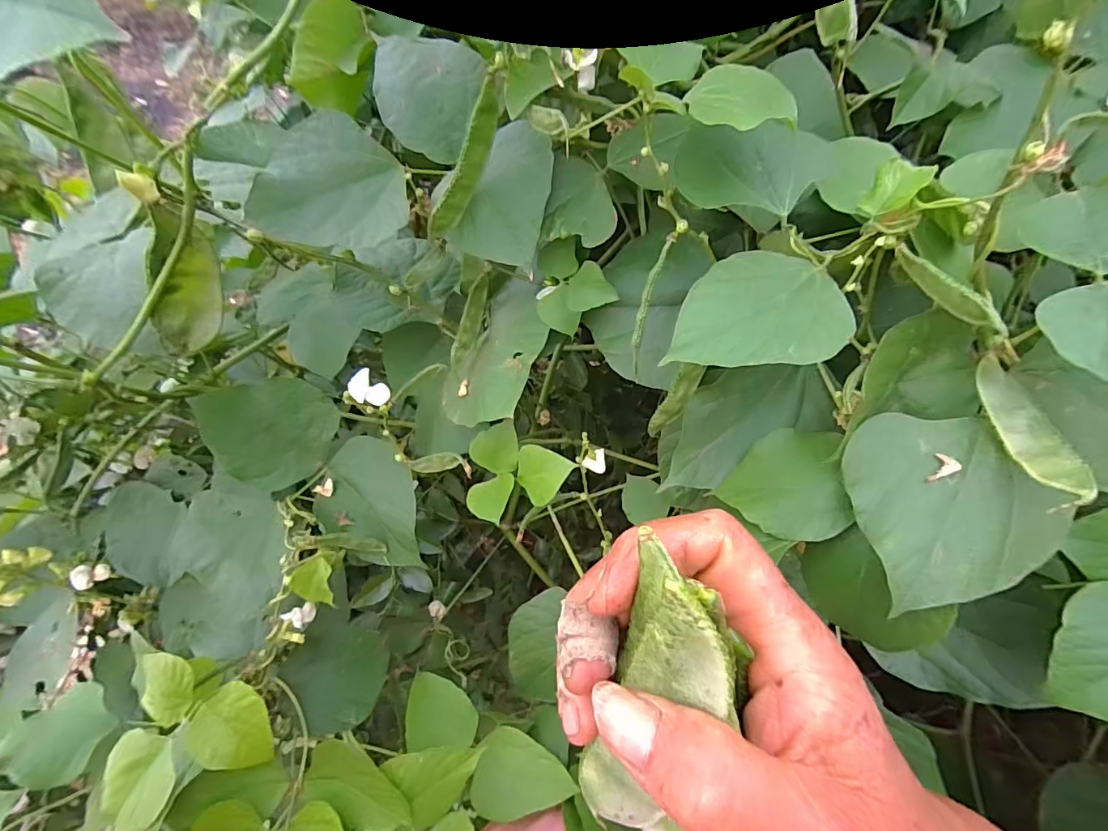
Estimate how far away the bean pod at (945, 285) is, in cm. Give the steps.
Endpoints: (898, 261), (1007, 328)
Physical span ≈ 4.6 cm
Apparent span = √((1007 − 898)² + (328 − 261)²) = 128 px
Focal length ≈ 470 px
Distance = focal length × physical span ÷ apparent span = 470 × 4.6 ÷ 128 = 16.9 cm
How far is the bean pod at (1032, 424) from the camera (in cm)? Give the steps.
Endpoints: (977, 364), (1091, 501)
Physical span ≈ 6.7 cm
Apparent span = √((1091 − 977)² + (501 − 364)²) = 178 px
Distance = focal length × physical span ÷ apparent span = 470 × 6.7 ÷ 178 = 17.7 cm
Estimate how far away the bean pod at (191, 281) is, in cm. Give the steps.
Endpoints: (171, 208), (173, 352)
Physical span ≈ 7.1 cm
Apparent span = √((173 − 171)² + (352 − 208)²) = 144 px
Distance = focal length × physical span ÷ apparent span = 470 × 7.1 ÷ 144 = 23.2 cm
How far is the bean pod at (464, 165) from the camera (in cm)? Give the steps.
Endpoints: (501, 76), (435, 239)
Physical span ≈ 9.2 cm
Apparent span = √((501 − 435)² + (239 − 76)²) = 176 px
Distance = focal length × physical span ÷ apparent span = 470 × 9.2 ÷ 176 = 24.6 cm
